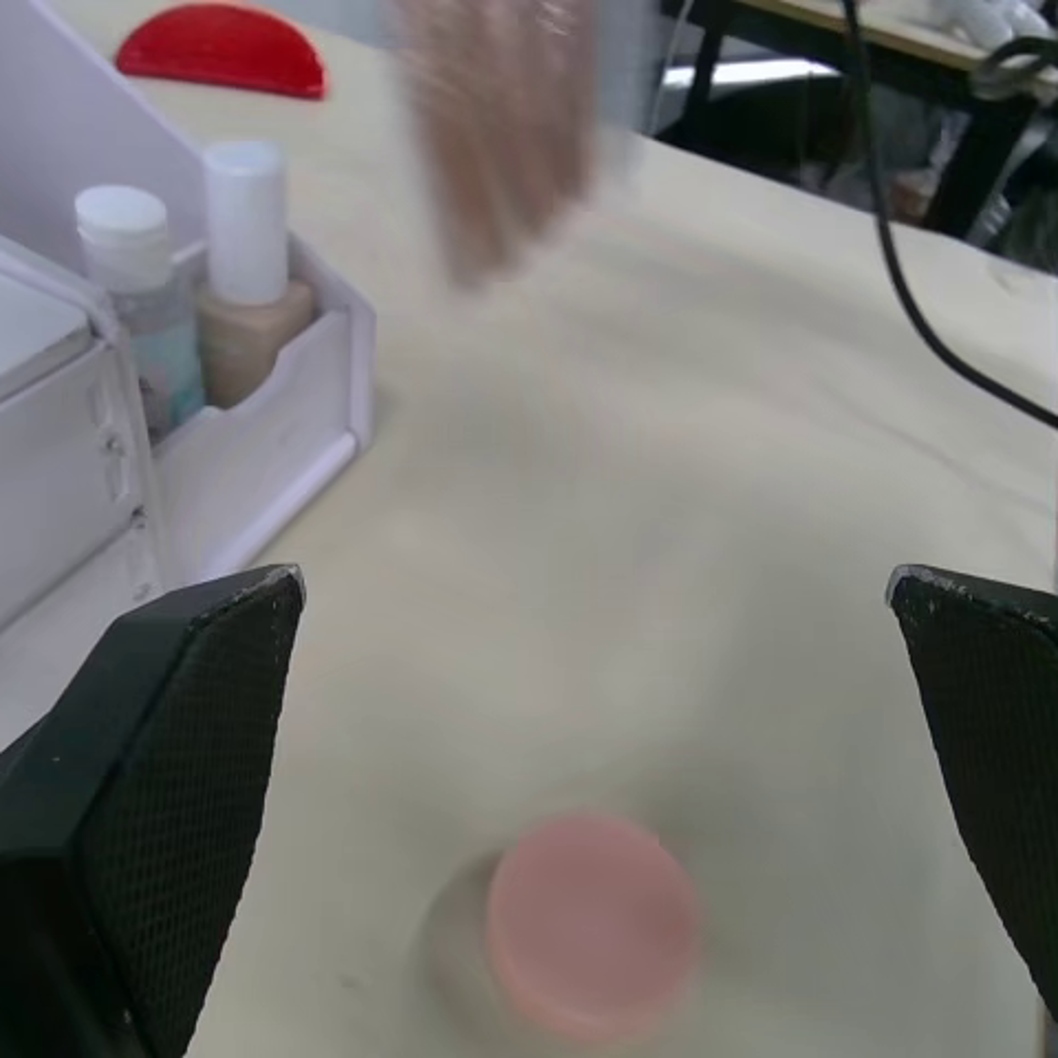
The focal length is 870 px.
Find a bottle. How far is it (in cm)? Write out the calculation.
Position in the image: (250, 303)
Opposite edges: (242, 141), (263, 380)
Size in the image = √((263 − 242)² + (380 − 141)²) = 240 px
Physical size ≈ 7.4 cm
Distance = focal length × physical size ÷ size in the image = 870 × 7.4 ÷ 240 = 26.8 cm
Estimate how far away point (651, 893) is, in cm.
22.8
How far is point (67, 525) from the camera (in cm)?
19.7
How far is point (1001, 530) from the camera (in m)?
0.382
